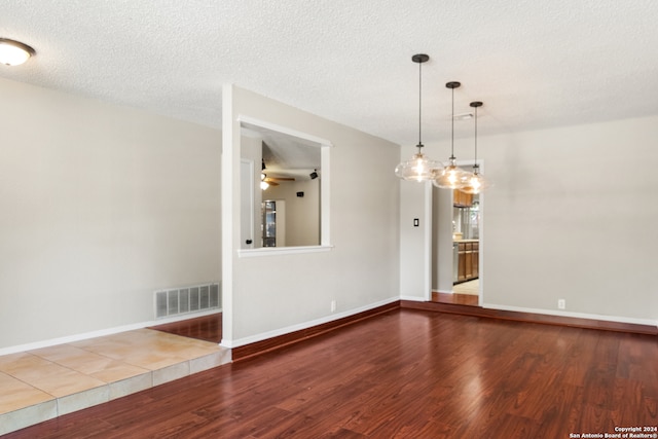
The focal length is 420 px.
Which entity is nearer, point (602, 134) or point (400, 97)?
point (400, 97)

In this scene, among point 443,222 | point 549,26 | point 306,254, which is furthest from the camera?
point 443,222

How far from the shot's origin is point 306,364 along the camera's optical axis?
3879 mm

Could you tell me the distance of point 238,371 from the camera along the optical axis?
12.0 feet

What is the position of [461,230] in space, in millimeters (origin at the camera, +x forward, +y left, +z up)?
(9883, -3102, -266)

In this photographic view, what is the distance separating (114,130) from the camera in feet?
15.0

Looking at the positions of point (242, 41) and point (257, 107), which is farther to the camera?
point (257, 107)

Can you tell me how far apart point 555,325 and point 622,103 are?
2821 millimetres

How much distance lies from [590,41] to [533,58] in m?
0.41

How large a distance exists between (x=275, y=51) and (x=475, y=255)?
7.06m

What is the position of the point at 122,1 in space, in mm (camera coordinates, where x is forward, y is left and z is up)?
(2539, 1244, 1315)

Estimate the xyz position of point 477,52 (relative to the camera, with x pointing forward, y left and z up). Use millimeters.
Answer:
(3281, -1158, 1298)

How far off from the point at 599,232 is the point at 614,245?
0.22 metres

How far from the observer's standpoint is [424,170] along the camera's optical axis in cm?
368

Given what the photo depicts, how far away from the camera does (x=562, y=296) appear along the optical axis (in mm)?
5602

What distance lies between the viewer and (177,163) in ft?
17.0

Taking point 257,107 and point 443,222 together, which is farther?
point 443,222

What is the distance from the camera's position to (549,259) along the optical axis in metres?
5.70

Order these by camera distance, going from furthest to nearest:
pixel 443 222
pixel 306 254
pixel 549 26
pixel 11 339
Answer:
pixel 443 222, pixel 306 254, pixel 11 339, pixel 549 26

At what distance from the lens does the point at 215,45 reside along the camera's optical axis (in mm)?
3160

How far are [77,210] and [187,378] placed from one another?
2125 mm

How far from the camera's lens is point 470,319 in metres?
5.91

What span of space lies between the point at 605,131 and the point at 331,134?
11.5ft
